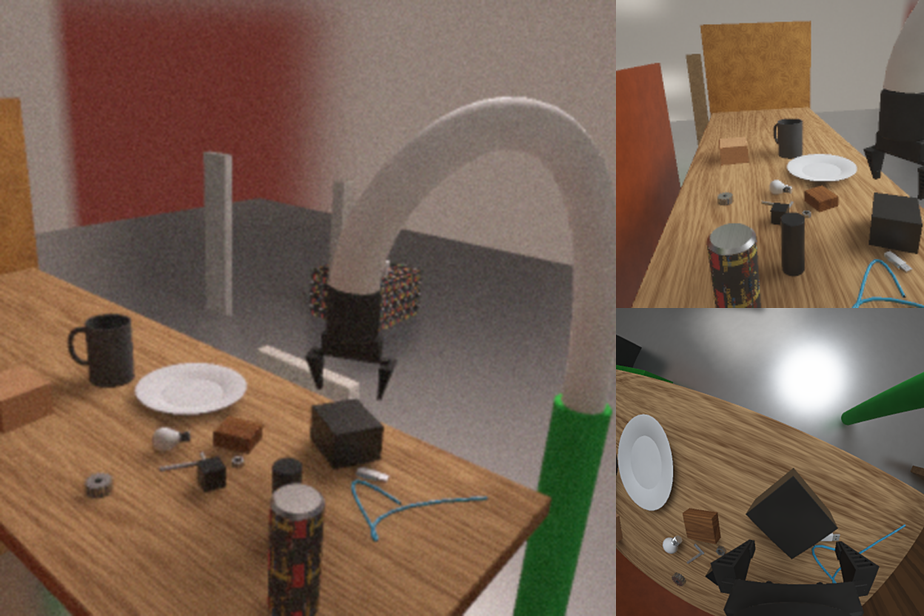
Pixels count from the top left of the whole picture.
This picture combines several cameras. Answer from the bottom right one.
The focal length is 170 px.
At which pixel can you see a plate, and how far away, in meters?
(646, 462), 0.273 meters

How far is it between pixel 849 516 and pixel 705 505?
236mm

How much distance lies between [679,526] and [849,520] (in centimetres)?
30.6

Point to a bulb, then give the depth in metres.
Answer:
(671, 544), 0.263 metres

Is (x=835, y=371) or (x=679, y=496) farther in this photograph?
(x=835, y=371)

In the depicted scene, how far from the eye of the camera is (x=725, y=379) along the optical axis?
41.61 inches

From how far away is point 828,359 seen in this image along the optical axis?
941 mm

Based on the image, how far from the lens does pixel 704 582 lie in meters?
0.30

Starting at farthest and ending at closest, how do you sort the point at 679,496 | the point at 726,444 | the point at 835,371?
the point at 835,371 → the point at 679,496 → the point at 726,444

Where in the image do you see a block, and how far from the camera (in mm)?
(702, 525), 244 mm

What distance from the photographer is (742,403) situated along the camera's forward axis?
1.06 meters

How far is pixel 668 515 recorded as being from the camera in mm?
284

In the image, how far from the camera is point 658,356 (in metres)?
1.11

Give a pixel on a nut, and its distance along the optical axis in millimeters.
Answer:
(722, 549), 266 millimeters

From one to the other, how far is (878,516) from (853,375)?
103.8cm

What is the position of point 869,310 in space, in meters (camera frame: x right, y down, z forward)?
(0.735, -1.258, 0.814)

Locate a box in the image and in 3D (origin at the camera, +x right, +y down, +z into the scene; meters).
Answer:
(791, 514), at (0.024, 0.061, 0.189)

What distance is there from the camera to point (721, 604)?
0.31 meters

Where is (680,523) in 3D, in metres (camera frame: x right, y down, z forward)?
(-0.174, 0.114, 0.282)

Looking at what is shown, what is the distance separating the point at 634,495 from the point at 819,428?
0.98 meters

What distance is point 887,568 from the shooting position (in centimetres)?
23.6

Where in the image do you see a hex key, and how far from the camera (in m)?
[697, 555], 0.281 m
